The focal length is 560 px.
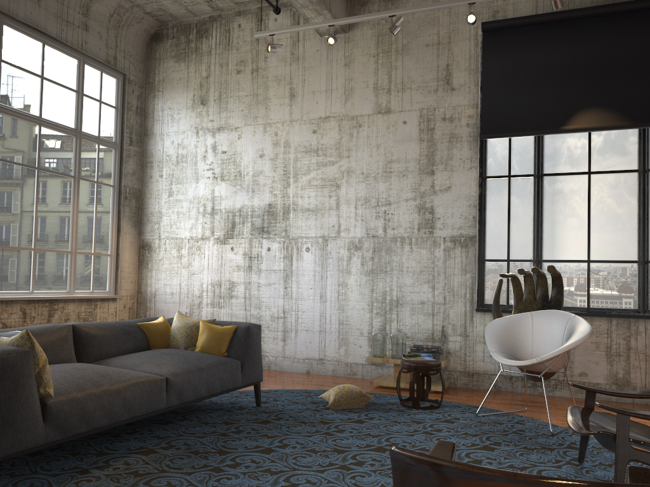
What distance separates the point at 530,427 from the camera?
500cm

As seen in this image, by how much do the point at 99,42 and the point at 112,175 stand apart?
189 centimetres

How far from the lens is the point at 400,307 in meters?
7.24

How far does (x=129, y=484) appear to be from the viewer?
3.36 metres

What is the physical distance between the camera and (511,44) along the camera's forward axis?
22.4 feet

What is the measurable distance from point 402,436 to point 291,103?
16.8 ft

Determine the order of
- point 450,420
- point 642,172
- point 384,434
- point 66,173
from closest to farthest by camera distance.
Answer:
point 384,434 < point 450,420 < point 642,172 < point 66,173

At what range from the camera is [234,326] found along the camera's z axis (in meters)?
5.32

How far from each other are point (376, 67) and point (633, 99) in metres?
3.12

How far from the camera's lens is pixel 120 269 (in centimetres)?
850

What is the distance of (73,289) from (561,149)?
657 centimetres

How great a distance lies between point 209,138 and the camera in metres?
8.45

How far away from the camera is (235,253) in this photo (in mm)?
8200

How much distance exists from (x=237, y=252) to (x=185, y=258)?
0.90 metres

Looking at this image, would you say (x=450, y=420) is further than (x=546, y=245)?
No

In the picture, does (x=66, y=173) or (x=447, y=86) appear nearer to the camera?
(x=447, y=86)

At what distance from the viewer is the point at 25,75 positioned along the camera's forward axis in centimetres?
702

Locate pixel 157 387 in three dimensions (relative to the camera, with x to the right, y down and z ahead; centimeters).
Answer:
(-123, 92, 412)

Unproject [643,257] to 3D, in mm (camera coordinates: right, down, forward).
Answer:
(3574, -50, 6303)

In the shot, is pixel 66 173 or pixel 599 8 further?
pixel 66 173

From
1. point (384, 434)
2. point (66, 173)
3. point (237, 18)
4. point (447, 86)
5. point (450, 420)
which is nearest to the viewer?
point (384, 434)

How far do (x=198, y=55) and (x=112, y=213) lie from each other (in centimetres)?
274

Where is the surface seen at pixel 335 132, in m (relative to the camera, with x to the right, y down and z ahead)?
(0.14, -1.76, 7.69)
